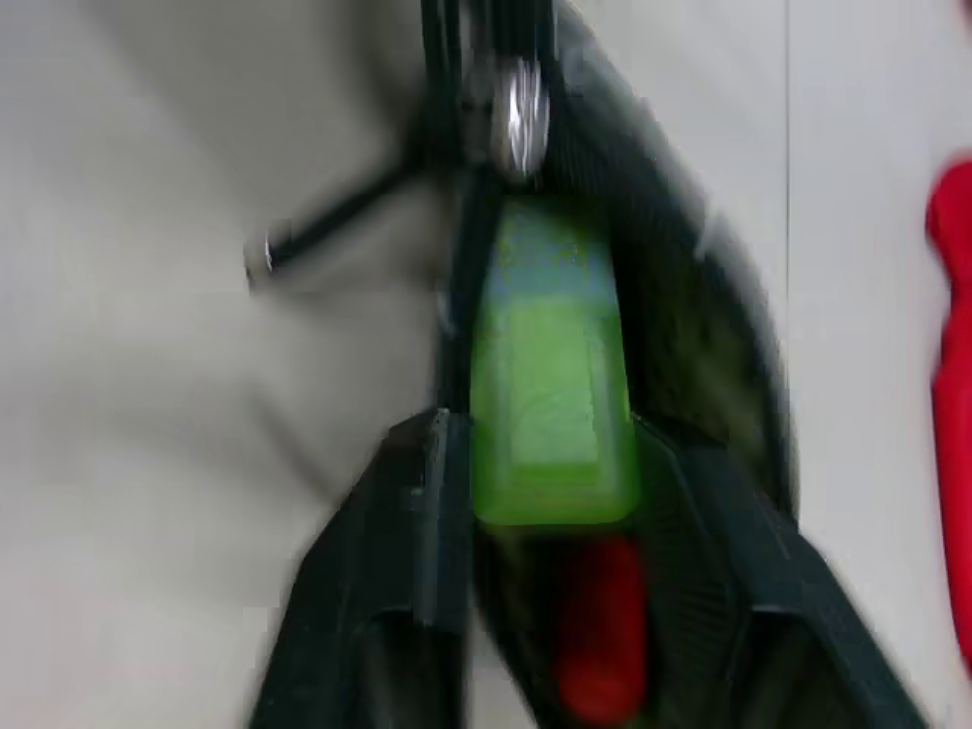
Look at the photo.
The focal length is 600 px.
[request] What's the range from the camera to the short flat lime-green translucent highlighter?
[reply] Around 3.6 in.
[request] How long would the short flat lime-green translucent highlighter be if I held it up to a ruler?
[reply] Around 2.1 in.
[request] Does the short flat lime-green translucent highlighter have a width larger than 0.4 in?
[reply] Yes.
